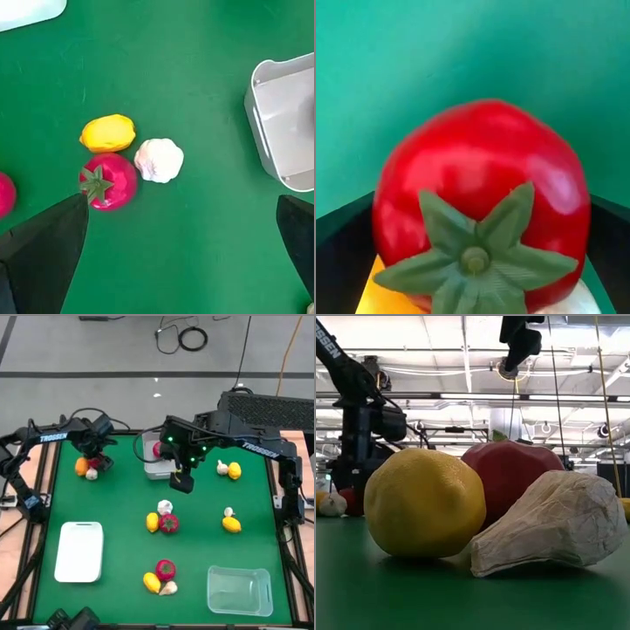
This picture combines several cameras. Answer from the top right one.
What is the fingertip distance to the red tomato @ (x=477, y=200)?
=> approximately 4.2 cm
